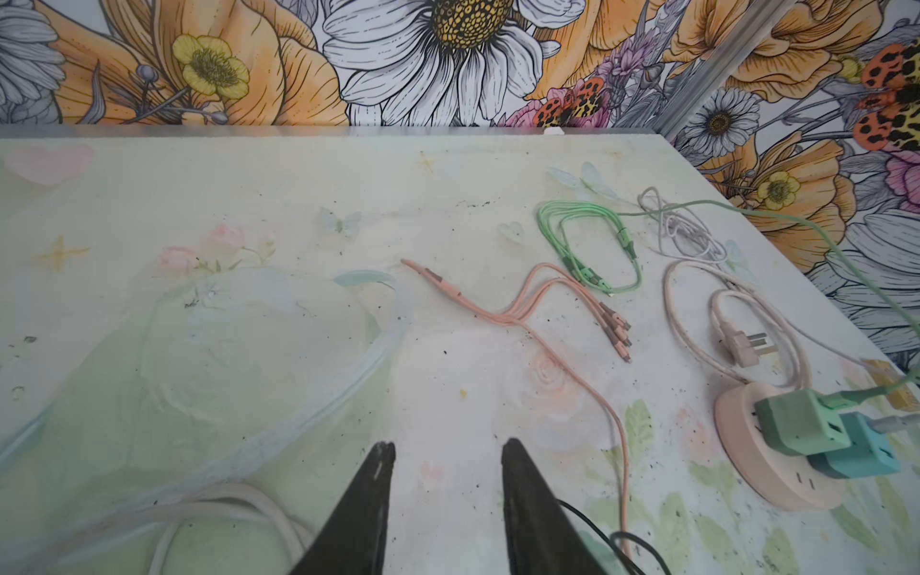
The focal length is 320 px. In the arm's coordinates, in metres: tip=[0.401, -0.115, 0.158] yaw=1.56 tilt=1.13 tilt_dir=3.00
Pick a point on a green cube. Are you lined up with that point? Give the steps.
Green cube: pixel (803, 428)
Where the gripper would land if lowered vertically: (384, 506)
Error right in the image ≈ 0.329 m
Error up in the image ≈ 0.050 m
Image right, in the arm's axes = (cos(yaw), sin(yaw)) = (cos(1.56), sin(1.56)) = (0.011, 1.000)
Image up, in the arm's axes = (-sin(yaw), cos(yaw)) = (-1.000, 0.011)
Move = error right × image right + error up × image up = 0.329 × (0.011, 1.000) + 0.050 × (-1.000, 0.011) = (-0.046, 0.330) m
New position = tip + move = (0.401, -0.115) + (-0.046, 0.330) = (0.355, 0.215) m
Length of the move = √((-0.046)² + 0.330²) = 0.333 m
Lined up (within 0.02 m)? 0.333 ≥ 0.02, so no
